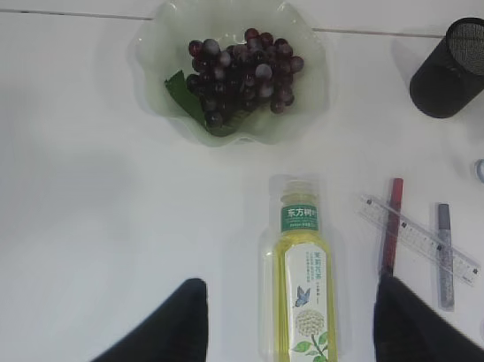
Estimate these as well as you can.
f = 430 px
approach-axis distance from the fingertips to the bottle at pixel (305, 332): 245mm
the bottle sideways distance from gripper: 17mm to the right
